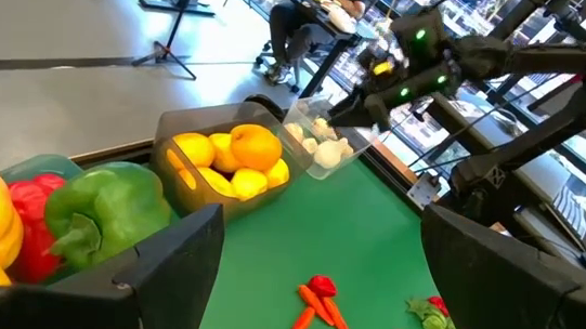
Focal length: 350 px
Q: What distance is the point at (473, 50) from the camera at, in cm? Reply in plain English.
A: From the viewpoint of this photo, the point at (473, 50) is 50.5 centimeters away.
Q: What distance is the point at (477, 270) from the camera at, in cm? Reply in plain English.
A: From the viewpoint of this photo, the point at (477, 270) is 8.1 centimeters away.
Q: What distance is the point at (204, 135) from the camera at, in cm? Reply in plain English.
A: From the viewpoint of this photo, the point at (204, 135) is 45.7 centimeters away.
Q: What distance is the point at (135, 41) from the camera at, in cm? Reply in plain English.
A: From the viewpoint of this photo, the point at (135, 41) is 208.3 centimeters away.
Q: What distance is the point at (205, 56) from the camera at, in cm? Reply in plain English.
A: From the viewpoint of this photo, the point at (205, 56) is 242.0 centimeters away.
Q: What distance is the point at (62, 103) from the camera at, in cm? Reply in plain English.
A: From the viewpoint of this photo, the point at (62, 103) is 149.3 centimeters away.
